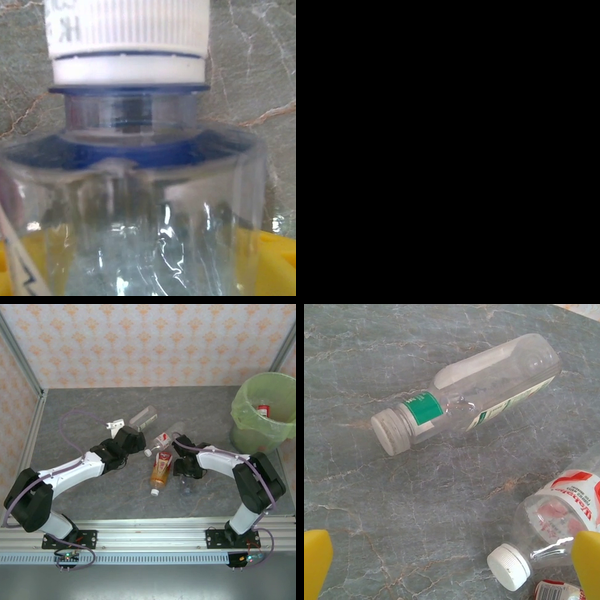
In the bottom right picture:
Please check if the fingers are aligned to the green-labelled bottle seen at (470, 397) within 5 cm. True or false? True
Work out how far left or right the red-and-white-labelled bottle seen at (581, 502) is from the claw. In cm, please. 10.8 cm to the right
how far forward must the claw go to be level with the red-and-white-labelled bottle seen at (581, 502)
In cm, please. Approximately 9.5 cm
